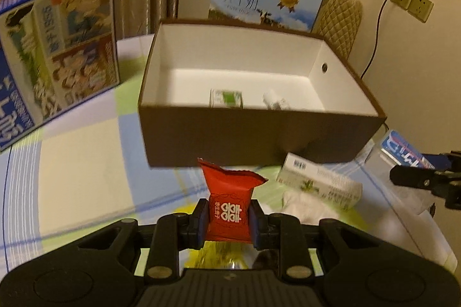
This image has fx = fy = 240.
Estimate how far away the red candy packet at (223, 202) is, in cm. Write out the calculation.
True size ~ 4.6 cm
Edge pixels: (214, 240), (232, 170)
Size in pixels = sqrt((232 - 214)**2 + (240 - 170)**2) = 72 px
Depth = focal length * true size / size in pixels = 240 * 4.6 / 72 = 15.3 cm
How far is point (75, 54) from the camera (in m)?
0.297
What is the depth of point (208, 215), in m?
0.136
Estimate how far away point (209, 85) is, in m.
0.455
